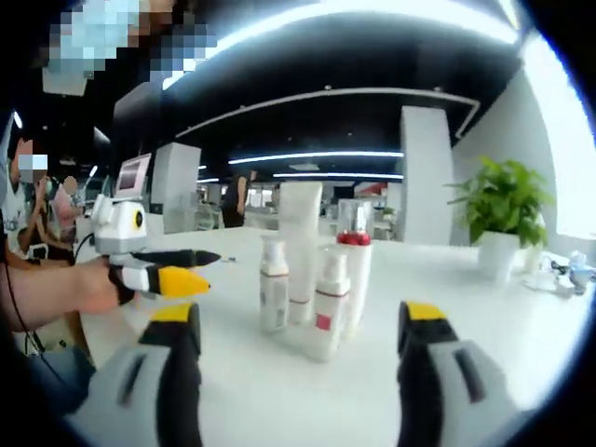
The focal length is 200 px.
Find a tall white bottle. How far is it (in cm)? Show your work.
Location: (274, 265)
Edges: (260, 284), (288, 284)
Span in the image = 288 - 260 = 28 px
Real span ~ 3.1 cm
Distance from the camera = focal length * real span / span in the image = 200 * 3.1 / 28 = 22.1 cm
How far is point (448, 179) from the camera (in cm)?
213.8
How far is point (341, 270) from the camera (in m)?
0.158
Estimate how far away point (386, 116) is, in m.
2.836
